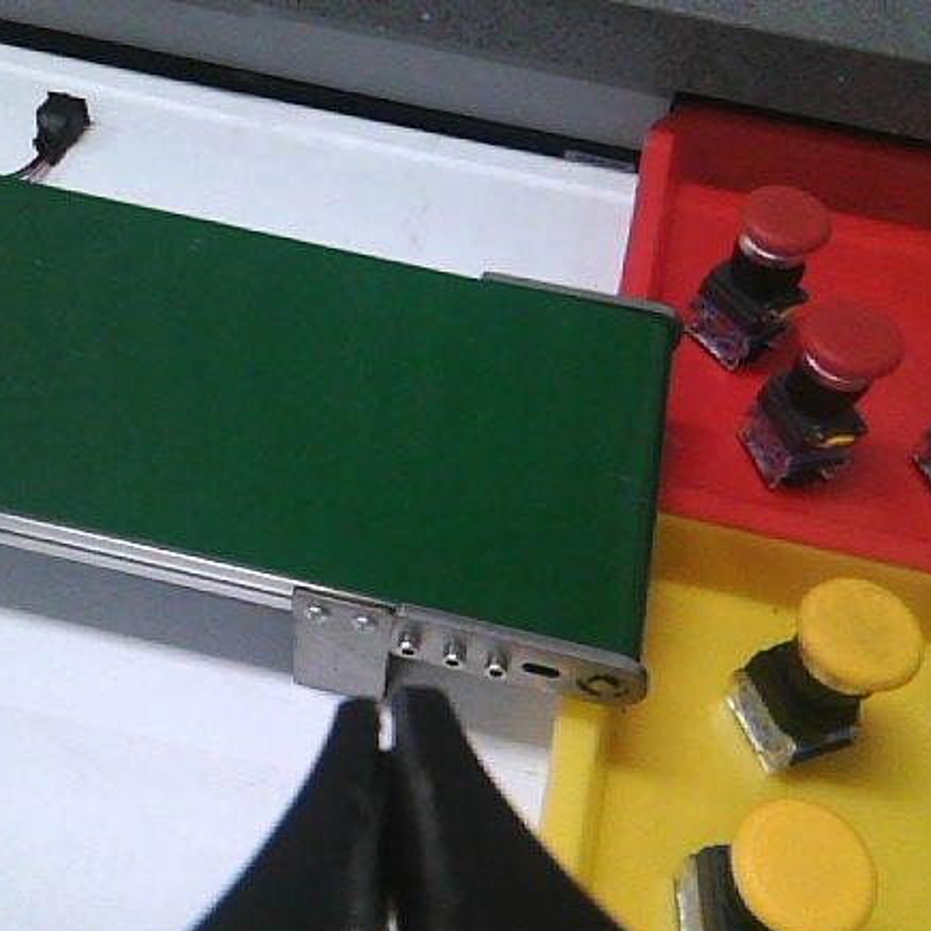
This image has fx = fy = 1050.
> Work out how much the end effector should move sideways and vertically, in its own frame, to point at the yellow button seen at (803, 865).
Right by 11 centimetres, down by 12 centimetres
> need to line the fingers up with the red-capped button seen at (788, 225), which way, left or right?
Right
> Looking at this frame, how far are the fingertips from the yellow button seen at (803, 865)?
Roughly 21 centimetres
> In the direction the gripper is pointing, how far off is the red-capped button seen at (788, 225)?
Roughly 34 centimetres
